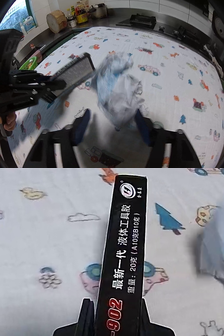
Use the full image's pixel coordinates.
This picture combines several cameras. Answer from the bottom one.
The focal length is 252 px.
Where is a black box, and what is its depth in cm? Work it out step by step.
Location: (121, 273)
Opposite edges: (98, 291), (143, 295)
Size in the image = √((143 − 98)² + (295 − 291)²) = 45 px
Physical size ≈ 1.9 cm
Depth = focal length × physical size / size in the image = 252 × 1.9 / 45 = 10.6 cm
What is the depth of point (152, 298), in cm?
15.9
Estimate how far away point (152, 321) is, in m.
0.150
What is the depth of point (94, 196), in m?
0.201
